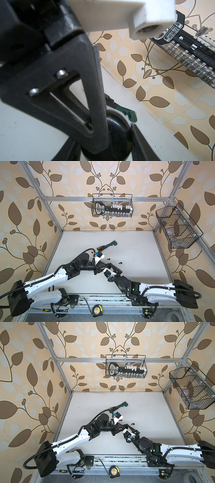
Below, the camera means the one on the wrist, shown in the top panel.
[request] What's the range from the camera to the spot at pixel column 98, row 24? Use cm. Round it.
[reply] 9 centimetres
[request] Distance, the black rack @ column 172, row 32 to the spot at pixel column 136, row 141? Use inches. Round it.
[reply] 19 inches
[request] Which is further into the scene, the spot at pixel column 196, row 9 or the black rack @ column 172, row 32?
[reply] the spot at pixel column 196, row 9
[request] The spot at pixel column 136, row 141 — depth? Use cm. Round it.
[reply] 8 centimetres
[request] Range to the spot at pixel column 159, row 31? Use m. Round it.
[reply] 0.09 metres
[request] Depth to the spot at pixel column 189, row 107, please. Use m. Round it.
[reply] 0.54 metres
